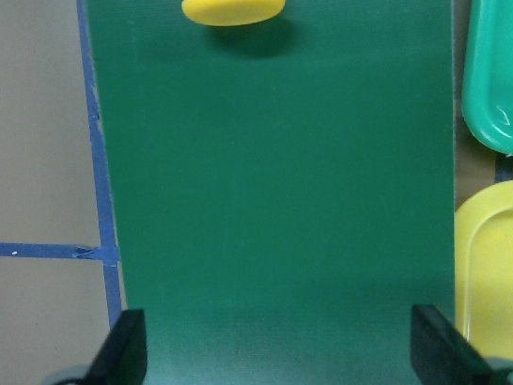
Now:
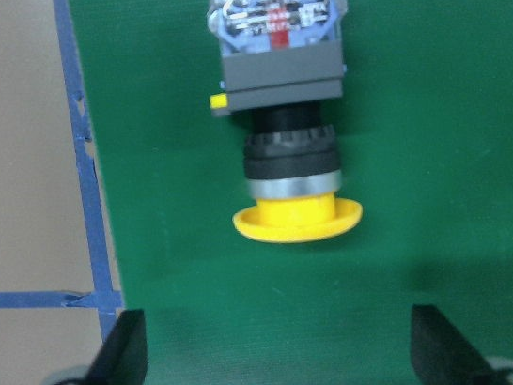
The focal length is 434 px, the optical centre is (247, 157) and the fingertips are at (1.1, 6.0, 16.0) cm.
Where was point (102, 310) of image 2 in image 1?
[106, 262]
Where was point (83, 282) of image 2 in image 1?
[91, 237]
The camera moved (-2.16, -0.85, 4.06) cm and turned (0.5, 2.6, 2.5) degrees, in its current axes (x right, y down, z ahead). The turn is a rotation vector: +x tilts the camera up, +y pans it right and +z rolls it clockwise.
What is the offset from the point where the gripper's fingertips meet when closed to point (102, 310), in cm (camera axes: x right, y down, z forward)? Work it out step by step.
Same point in image 1: (106, 262)
Lens distortion: small
Corrected for the turn = (106, 262) rotated by (-0.5, -2.6, -2.5) degrees = (88, 274)
Parallax in y = 274 - 310 = -36 px
Pixels from centre = 274 - 157 = 117 px
Depth = (focal length * move down - pixels from centre * move ahead) / parallax = (434 * (-0.85) - 117 * 4.06) / (-36) = (-368.9 - 475.02) / (-36) = -843.92 / (-36) = 23.4 cm
Right of the camera = (x - centre x) * depth / focal length = (102 - 247) * 23.4 / 434 = -7.8 cm
Down from the camera = (y - centre y) * depth / focal length = (310 - 157) * 23.4 / 434 = 8.2 cm
Offset = (right, down, depth) - fingertips = (-7.8, 8.2, 23.4) - (1.1, 6.0, 16.0) = (-8.9, 2.2, 7.4) cm
Would closing now pinch that exact spot? no
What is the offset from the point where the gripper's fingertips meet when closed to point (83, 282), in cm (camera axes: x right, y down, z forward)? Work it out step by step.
Same point in image 1: (91, 237)
Lens distortion: small
Corrected for the turn = (91, 237) rotated by (-0.5, -2.6, -2.5) degrees = (72, 250)
Parallax in y = 250 - 282 = -32 px
Pixels from centre = 250 - 157 = 93 px
Depth = (focal length * move down - pixels from centre * move ahead) / parallax = (434 * (-0.85) - 93 * 4.06) / (-32) = (-368.9 - 377.58) / (-32) = -746.48 / (-32) = 23.3 cm
Right of the camera = (x - centre x) * depth / focal length = (83 - 247) * 23.3 / 434 = -8.8 cm
Down from the camera = (y - centre y) * depth / focal length = (282 - 157) * 23.3 / 434 = 6.7 cm
Offset = (right, down, depth) - fingertips = (-8.8, 6.7, 23.3) - (1.1, 6.0, 16.0) = (-9.9, 0.7, 7.3) cm
Would closing now pinch that exact spot? no
